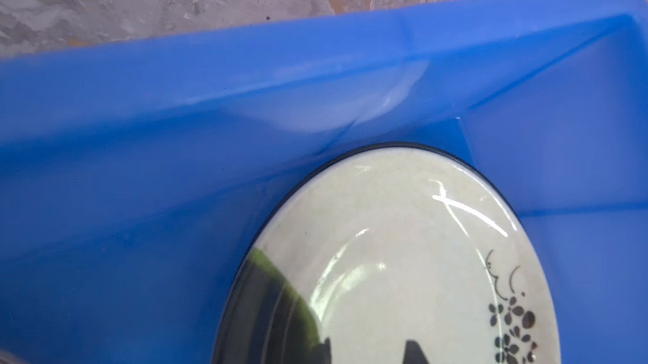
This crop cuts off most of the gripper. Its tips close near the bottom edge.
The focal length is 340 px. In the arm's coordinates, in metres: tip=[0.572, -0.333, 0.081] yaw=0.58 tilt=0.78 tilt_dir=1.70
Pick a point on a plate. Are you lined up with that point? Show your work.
Plate: pixel (393, 255)
Where the gripper would land if it went straight down: (324, 331)
Gap right in the image ≈ 0.031 m
Gap up in the image ≈ 0.027 m
Image right, in the arm's axes = (cos(yaw), sin(yaw)) = (cos(0.58), sin(0.58)) = (0.836, 0.548)
Image up, in the arm's axes = (-sin(yaw), cos(yaw)) = (-0.548, 0.836)
Move = gap right · image right + gap up · image up = 0.031 · (0.836, 0.548) + 0.027 · (-0.548, 0.836) = (0.011, 0.040) m
Goal = tip + move = (0.572, -0.333) + (0.011, 0.040) = (0.583, -0.293) m
Distance to move = √(0.011² + 0.040²) = 0.041 m
Lined up (within 0.02 m)? 0.041 ≥ 0.02, so no
